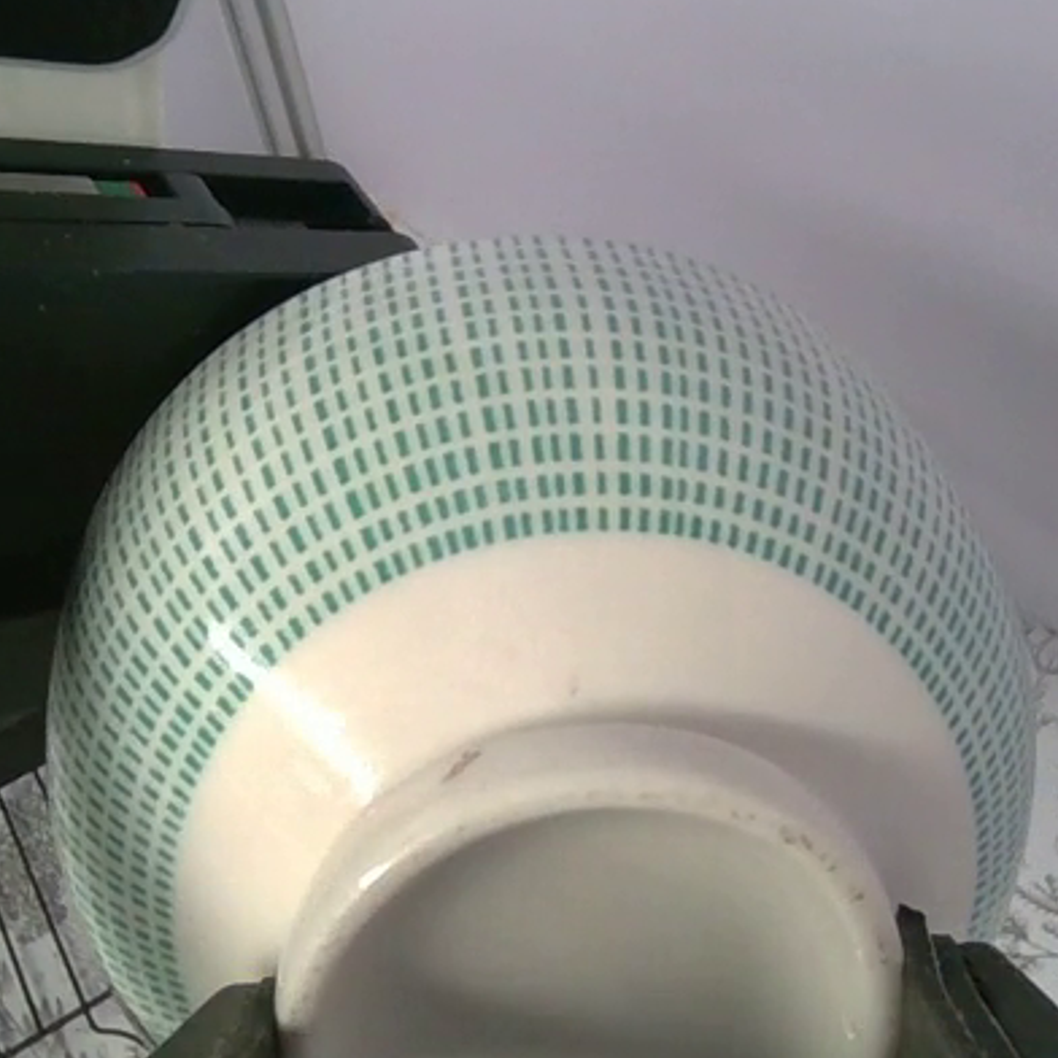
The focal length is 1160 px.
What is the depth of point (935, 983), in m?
0.081
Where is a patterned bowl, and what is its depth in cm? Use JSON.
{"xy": [543, 705], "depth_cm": 8.6}
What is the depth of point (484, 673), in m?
0.087
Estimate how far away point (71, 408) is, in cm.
11.3
